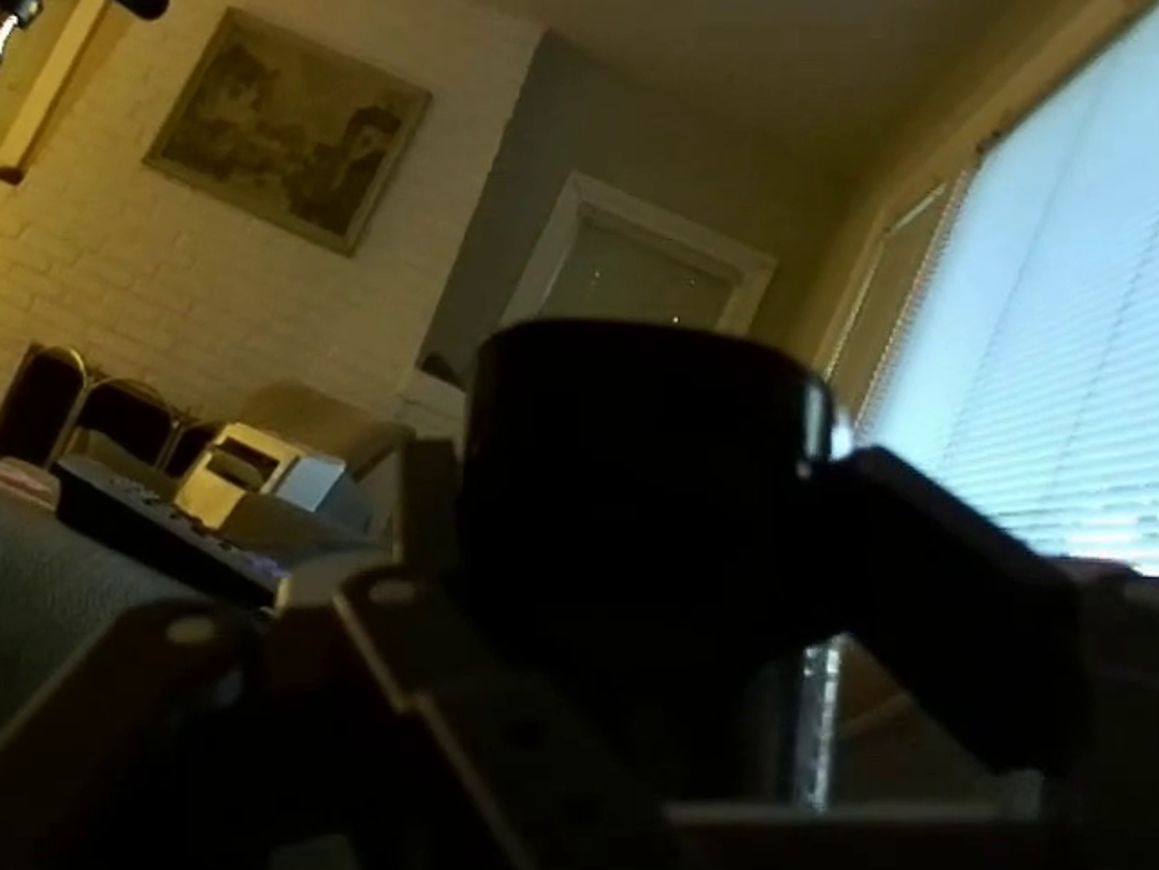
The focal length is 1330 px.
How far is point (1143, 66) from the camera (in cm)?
228.5
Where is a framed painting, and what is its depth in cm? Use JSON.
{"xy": [288, 125], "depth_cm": 402.4}
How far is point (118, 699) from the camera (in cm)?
10.6
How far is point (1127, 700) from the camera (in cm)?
9.9
